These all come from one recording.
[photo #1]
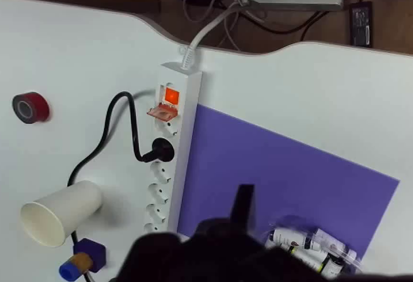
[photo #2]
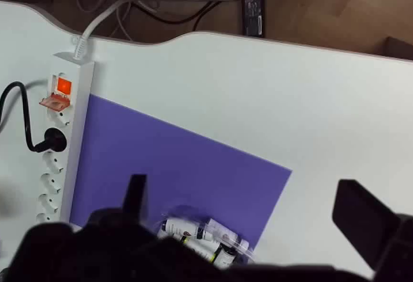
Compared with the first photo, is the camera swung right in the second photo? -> Yes.
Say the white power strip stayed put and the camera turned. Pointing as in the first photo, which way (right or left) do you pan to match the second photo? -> Right.
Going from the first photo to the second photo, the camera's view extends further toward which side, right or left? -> Right.
